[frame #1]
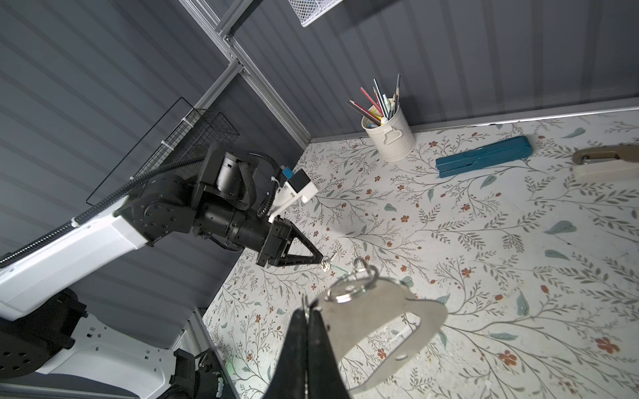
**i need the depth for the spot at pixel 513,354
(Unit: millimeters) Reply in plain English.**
278 mm from the camera.

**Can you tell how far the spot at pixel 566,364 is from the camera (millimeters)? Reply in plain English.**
Its depth is about 250 mm.

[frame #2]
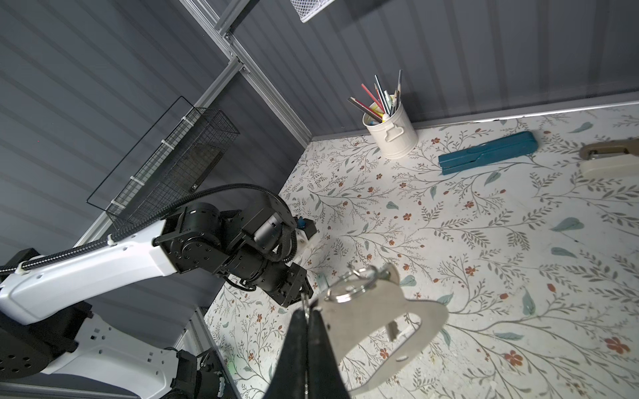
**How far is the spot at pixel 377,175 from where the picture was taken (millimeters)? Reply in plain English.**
Approximately 583 mm.

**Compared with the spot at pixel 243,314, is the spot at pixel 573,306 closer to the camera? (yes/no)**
Yes.

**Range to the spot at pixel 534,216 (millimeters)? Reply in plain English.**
The depth is 333 mm.

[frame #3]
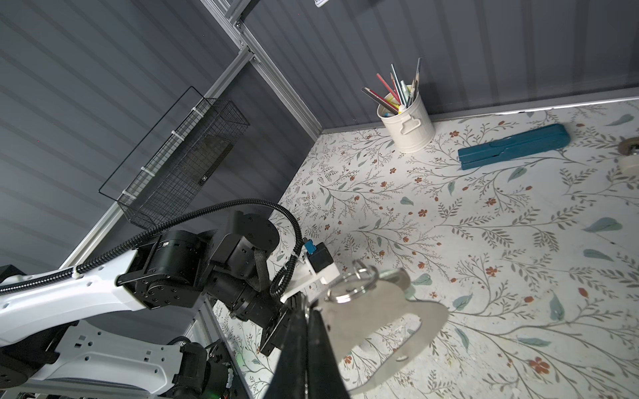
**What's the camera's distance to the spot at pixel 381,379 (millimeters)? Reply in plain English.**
333 mm, roughly.

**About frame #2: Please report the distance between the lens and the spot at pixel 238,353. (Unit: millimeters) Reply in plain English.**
549 mm or so.

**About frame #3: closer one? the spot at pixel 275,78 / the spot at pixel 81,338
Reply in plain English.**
The spot at pixel 81,338 is closer to the camera.

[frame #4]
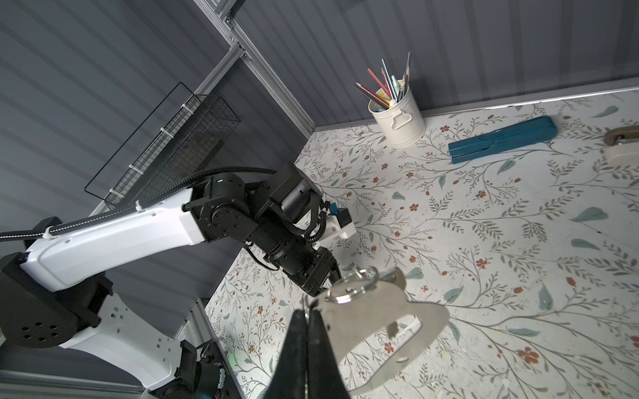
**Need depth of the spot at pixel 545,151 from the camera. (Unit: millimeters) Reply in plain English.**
It's 353 mm away.

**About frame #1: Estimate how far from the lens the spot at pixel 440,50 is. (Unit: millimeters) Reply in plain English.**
Its depth is about 450 mm.

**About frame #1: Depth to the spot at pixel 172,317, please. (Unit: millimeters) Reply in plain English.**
It's roughly 732 mm from the lens.

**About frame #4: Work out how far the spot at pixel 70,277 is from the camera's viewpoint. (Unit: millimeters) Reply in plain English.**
That's 270 mm.

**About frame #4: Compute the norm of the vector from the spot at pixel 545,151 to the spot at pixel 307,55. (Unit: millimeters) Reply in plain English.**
It comes to 586 mm.

